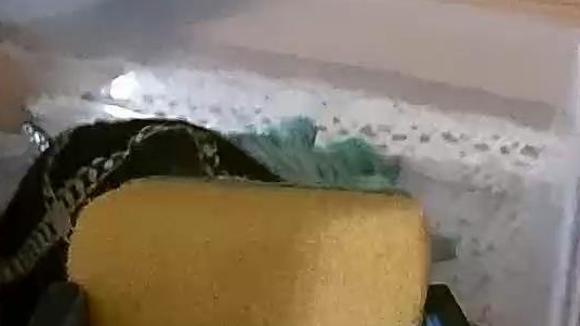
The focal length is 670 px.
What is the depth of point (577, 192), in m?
0.132
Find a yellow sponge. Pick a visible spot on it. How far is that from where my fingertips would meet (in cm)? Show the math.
Where the fingertips would meet: at (250, 323), depth ≈ 12.9 cm
Yellow sponge: at (223, 291), depth ≈ 10.8 cm
Forward = object depth - fingertip depth = 10.8 - 12.9 = -2.1 cm
Right of the fingertips ≈ -0.5 cm
Down from the fingertips ≈ -1.1 cm
Distance = √(forward² + right² + down²) = √((-2.1)² + (-0.5)² + (-1.1)²) = 2.4 cm
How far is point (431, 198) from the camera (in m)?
0.227
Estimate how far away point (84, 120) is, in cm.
27.7
